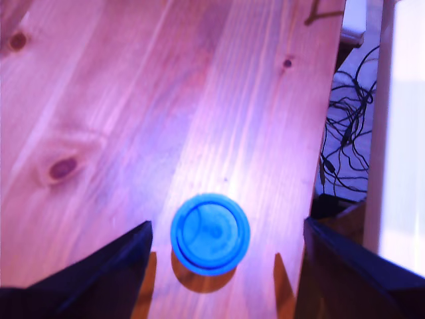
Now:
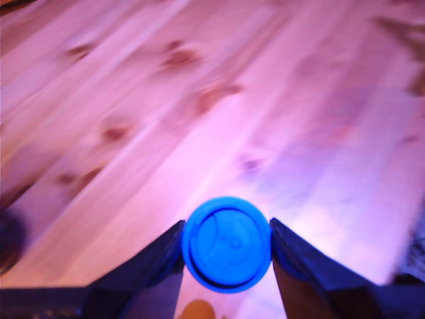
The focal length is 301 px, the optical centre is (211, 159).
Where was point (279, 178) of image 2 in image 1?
[119, 175]
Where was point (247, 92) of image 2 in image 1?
[38, 43]
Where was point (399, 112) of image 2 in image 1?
[268, 26]
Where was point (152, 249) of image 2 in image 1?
on the gripper
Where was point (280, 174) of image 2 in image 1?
[118, 168]
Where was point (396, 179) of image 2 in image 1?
[283, 126]
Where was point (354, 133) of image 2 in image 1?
[216, 72]
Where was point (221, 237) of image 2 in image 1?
moved
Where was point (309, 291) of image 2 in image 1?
on the gripper
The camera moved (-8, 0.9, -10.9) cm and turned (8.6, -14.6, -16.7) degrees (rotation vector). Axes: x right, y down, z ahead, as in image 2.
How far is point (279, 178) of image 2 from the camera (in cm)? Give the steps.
Match in image 1: (119, 175)
Lens distortion: small
Without the rotation = (119, 175) rotated by (-8.6, 14.6, 16.7) degrees = (190, 203)
Parallax in x = 190 - 279 = -89 px
Pixels from centre = 190 - 211 = -21 px
Depth = (focal length * move right - pixels from centre * move ahead) / parallax = (301 * (-8) - (-21) * (-10.9)) / (-89) = (-2408 - 228.9) / (-89) = -2636.9 / (-89) = 29.6 cm
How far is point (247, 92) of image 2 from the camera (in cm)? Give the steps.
Match in image 1: (38, 43)
Lens distortion: small
Without the rotation = (38, 43) rotated by (-8.6, 14.6, 16.7) degrees = (161, 72)
Parallax in x = 161 - 247 = -86 px
Pixels from centre = 161 - 211 = -50 px
Depth = (focal length * move right - pixels from centre * move ahead) / parallax = (301 * (-8) - (-50) * (-10.9)) / (-86) = (-2408 - 545) / (-86) = -2953 / (-86) = 34.3 cm
